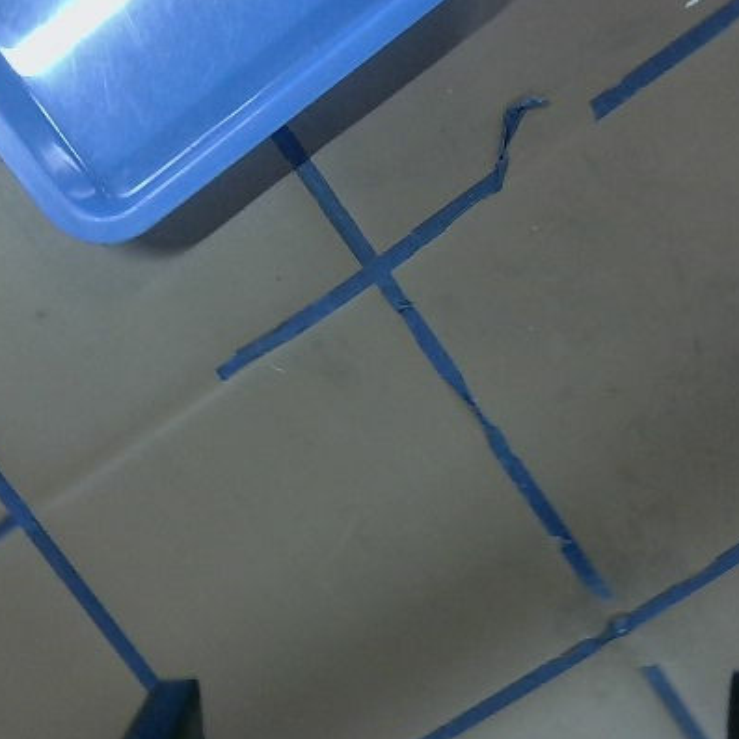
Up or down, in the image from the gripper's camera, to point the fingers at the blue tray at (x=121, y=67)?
Up.
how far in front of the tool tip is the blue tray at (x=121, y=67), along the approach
303 mm.
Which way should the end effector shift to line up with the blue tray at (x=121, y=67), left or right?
Left.
